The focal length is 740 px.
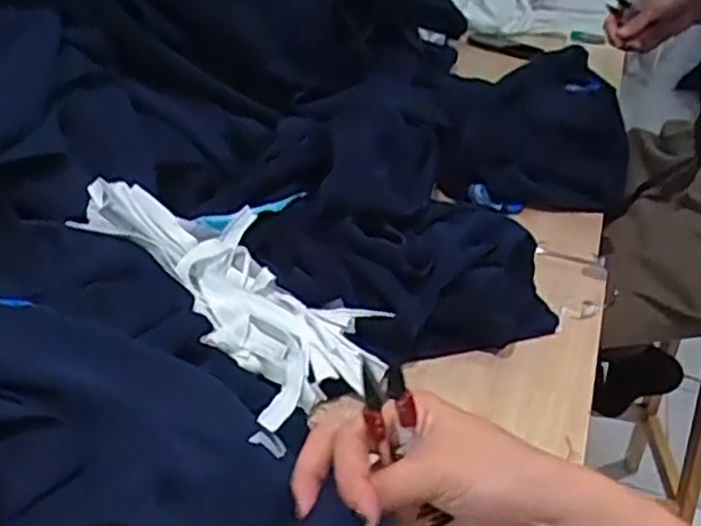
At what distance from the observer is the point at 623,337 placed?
101.5 centimetres

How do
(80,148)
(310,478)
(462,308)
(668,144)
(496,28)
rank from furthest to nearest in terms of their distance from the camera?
(496,28)
(668,144)
(462,308)
(80,148)
(310,478)

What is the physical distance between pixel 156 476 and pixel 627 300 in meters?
0.74

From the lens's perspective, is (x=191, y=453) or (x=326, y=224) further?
(x=326, y=224)

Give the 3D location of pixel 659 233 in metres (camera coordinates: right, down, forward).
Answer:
(0.412, -0.039, 0.992)

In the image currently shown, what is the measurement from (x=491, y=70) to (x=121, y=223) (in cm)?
99.2

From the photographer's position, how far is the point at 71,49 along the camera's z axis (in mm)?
618

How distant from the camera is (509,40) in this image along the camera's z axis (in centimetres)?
138.1

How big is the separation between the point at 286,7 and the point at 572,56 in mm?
448

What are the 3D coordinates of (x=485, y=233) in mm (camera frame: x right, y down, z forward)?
(122, -26, 671)

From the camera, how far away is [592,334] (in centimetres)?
71.2

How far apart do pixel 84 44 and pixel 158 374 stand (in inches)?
13.23

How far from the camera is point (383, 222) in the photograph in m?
0.66

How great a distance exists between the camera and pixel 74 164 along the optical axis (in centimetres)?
57.7

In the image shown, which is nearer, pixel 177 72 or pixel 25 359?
pixel 25 359

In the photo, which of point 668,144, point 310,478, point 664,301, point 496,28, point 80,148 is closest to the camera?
point 310,478

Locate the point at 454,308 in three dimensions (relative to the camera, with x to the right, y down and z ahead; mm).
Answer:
(90, 39, 645)

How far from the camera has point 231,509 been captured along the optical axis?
364mm

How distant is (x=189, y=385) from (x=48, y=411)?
0.293ft

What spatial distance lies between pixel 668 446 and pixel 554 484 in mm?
1305

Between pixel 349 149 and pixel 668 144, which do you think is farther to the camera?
pixel 668 144

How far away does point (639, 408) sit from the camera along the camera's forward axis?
4.803 feet

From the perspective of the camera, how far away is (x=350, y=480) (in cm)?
35.1
